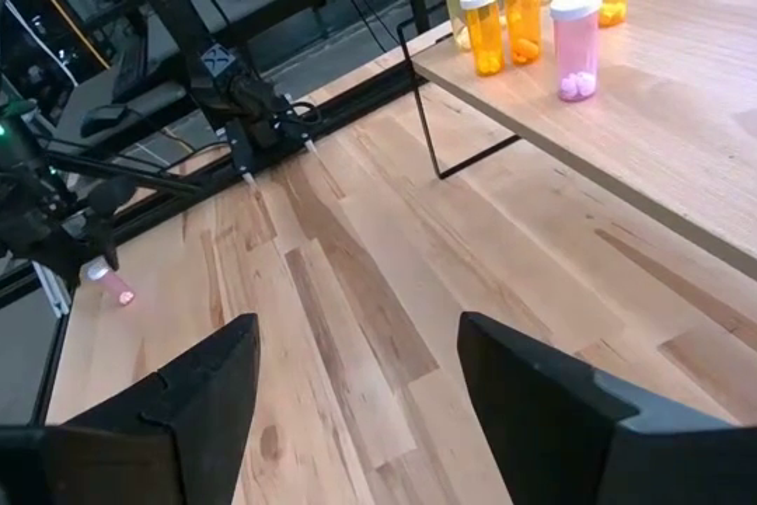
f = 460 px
Looking at the image, how far left or right of the fingertips is the yellow bottle at [487, 68] (m)? 0.117 to the right
What's the along-axis gap between the gripper tips and the yellow bottle at [487, 68] (m)? Number only. 0.289
wrist view, fingers at the yellow bottle at [487, 68], up or down? up
